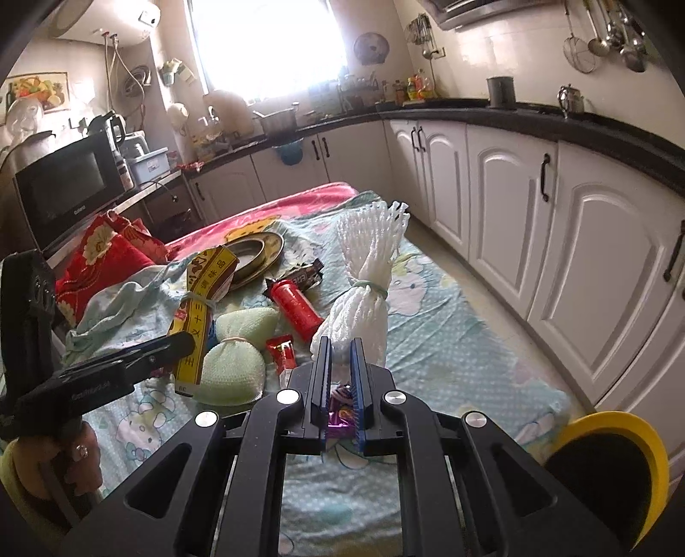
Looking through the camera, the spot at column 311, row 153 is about 4.7 ft away.
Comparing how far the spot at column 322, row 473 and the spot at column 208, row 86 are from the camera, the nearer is the spot at column 322, row 473.
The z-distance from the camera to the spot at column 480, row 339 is 0.7 ft.
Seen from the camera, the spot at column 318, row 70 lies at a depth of 5.1 ft.
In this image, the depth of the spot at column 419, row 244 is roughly 4.6 ft.
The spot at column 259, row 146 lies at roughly 4.5 ft from the camera.
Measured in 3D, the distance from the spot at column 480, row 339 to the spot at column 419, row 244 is 4.1 ft.
